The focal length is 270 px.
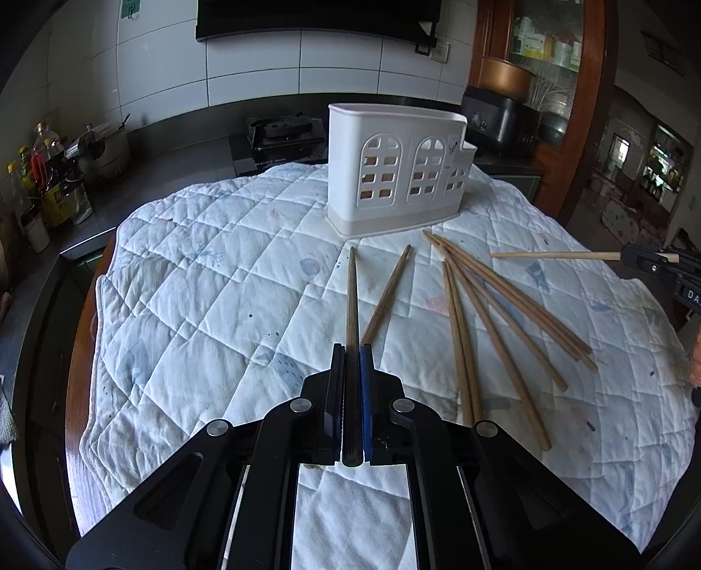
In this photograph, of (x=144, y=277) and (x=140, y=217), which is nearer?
(x=144, y=277)

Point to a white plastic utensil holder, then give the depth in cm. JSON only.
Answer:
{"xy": [396, 169], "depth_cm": 26.3}

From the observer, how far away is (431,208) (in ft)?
1.075

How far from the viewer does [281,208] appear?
34.7cm

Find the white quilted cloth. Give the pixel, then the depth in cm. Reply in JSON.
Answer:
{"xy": [210, 280], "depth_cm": 24.5}

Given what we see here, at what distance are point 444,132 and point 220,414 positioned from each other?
334mm

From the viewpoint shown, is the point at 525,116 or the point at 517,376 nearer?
the point at 517,376

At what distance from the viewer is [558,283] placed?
0.280 meters

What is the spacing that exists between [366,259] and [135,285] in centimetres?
25.9

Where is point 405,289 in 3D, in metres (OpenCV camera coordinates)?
(0.049, 0.005, 0.253)

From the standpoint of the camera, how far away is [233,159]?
555mm

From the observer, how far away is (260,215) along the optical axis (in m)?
0.333

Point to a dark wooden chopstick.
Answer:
[351,298]

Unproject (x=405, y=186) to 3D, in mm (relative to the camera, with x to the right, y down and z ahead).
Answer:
(57, -109, 284)

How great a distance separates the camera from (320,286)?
0.249 metres

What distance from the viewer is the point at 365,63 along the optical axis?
0.793 meters

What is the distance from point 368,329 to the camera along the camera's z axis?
216mm

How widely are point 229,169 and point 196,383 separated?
0.500m

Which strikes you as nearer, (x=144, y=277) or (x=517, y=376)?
(x=517, y=376)

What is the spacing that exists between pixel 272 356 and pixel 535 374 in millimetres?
222

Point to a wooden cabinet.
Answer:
(565, 88)
